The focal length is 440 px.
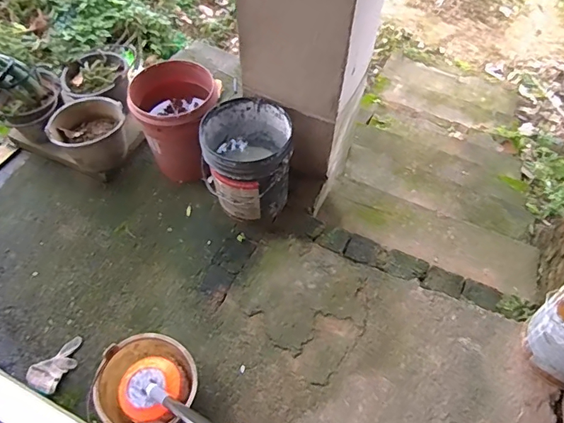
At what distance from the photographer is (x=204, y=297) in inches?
60.58

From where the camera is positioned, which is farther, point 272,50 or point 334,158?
point 334,158

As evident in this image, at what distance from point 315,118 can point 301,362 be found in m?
0.824

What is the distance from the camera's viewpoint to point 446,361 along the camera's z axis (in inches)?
56.23

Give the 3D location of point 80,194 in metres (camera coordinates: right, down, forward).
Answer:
(-0.814, -0.068, 1.797)

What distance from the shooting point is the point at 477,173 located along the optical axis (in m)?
2.394

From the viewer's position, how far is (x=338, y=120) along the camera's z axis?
1.574m

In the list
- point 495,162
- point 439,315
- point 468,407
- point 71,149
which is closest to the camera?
point 468,407

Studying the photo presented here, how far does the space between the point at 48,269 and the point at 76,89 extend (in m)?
0.758

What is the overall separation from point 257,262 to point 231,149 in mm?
454

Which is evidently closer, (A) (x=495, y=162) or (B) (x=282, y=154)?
(B) (x=282, y=154)

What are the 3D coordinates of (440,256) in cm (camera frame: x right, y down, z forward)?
(63.1, 18.1, 175.9)

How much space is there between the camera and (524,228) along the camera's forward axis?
2.070 meters

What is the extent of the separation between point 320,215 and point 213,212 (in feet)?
1.510

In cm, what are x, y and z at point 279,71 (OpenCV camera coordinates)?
(-0.6, -45.5, 145.6)

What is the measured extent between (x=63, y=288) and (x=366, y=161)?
1.481 metres

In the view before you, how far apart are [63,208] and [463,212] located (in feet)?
5.700

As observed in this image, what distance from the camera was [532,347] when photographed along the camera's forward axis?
139.4cm

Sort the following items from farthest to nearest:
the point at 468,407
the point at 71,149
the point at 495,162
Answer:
the point at 495,162 → the point at 71,149 → the point at 468,407

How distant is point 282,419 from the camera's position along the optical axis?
1.313 m

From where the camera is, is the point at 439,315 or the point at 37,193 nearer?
the point at 439,315

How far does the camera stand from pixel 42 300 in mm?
1535

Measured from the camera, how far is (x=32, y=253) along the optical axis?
1.664 meters
